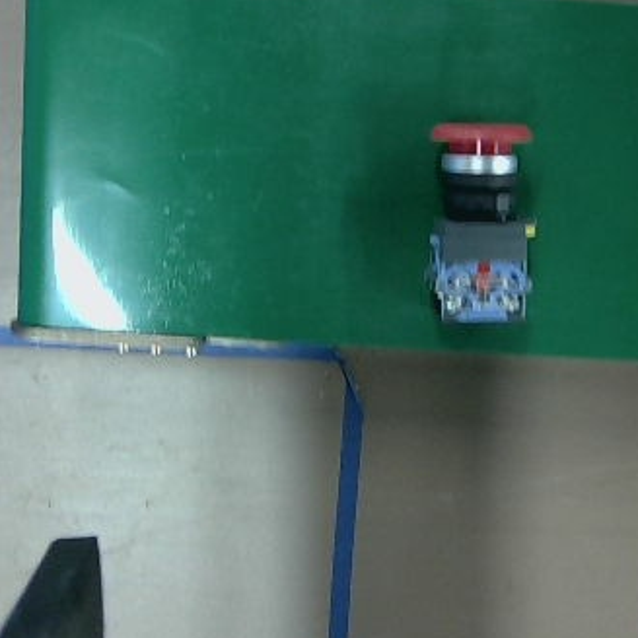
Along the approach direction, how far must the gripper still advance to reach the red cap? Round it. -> about 0.22 meters
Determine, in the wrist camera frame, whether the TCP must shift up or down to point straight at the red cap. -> up
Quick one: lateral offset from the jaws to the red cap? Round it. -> 0.05 meters to the right
